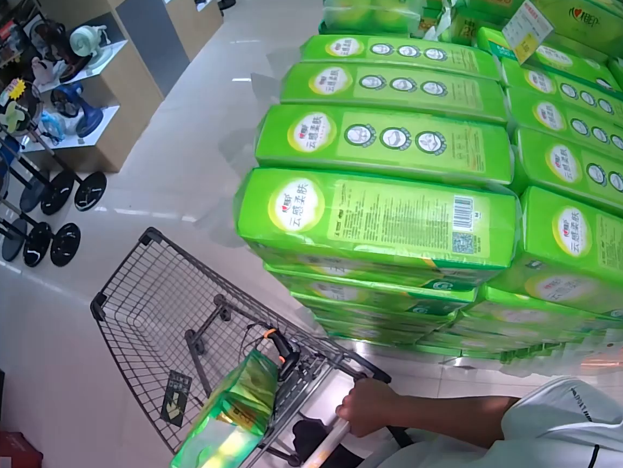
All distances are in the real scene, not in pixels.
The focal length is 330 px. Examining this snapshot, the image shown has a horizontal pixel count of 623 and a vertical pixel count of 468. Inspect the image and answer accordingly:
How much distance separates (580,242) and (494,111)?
0.696 feet

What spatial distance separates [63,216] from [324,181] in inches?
99.86

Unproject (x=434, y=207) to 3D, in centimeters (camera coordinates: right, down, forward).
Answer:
(13.6, -3.0, 34.9)

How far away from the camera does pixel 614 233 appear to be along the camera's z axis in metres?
0.289

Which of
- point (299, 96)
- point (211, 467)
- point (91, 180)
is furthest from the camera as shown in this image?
point (91, 180)

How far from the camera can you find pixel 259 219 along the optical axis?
0.373 metres

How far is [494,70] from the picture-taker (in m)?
0.430

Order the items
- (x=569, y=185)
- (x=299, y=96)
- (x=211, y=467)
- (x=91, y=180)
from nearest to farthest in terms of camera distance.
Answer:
(x=569, y=185), (x=299, y=96), (x=211, y=467), (x=91, y=180)

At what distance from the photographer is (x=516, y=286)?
398mm

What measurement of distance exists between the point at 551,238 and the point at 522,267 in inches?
2.31

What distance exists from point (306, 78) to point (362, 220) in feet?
0.809

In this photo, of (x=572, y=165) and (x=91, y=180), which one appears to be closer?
(x=572, y=165)

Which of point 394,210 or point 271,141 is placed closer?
point 394,210

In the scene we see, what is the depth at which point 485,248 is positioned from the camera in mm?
322

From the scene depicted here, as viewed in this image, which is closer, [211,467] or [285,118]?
[285,118]

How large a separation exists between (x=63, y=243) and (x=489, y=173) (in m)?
2.514

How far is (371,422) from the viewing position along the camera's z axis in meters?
0.501

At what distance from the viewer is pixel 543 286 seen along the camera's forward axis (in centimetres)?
37.2

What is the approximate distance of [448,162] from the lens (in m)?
0.365

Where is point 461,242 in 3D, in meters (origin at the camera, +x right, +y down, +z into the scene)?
(0.159, 0.008, 0.330)

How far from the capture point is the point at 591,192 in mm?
320

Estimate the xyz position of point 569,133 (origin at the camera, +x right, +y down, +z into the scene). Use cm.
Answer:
(37.8, -15.8, 36.6)

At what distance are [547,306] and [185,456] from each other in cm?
69.5
